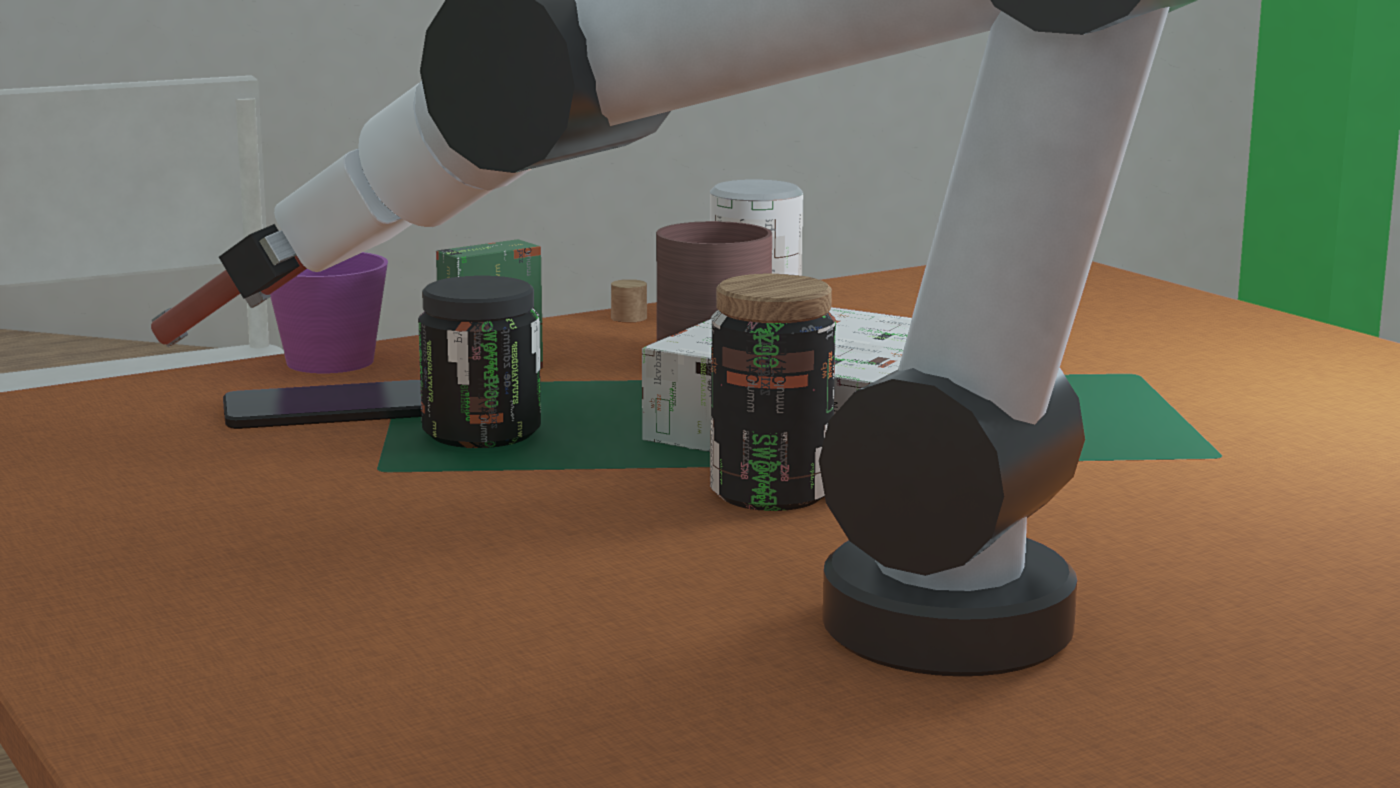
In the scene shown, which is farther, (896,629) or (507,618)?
(507,618)

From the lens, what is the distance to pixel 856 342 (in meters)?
1.33

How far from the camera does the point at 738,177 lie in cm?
427.1

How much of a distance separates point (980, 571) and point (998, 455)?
0.08 metres

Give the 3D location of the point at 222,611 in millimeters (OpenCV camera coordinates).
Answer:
(-246, 112, 1044)

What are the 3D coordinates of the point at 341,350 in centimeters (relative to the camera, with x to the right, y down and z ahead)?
(-26.2, -3.2, 148.3)

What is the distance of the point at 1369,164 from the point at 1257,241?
17.8 centimetres

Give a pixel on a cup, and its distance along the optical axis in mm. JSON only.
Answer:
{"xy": [332, 315], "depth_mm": 1468}

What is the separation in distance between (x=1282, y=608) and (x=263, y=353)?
6.852ft

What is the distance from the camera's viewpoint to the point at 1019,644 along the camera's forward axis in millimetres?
968

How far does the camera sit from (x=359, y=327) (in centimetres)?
148.4

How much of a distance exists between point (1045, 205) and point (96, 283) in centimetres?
420.7

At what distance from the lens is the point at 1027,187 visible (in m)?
0.91

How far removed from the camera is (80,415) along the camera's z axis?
54.39 inches

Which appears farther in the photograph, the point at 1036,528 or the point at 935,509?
the point at 1036,528

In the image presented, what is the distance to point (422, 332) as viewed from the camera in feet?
4.29

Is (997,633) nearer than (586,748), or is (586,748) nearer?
(586,748)

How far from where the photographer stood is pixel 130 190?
281.3cm
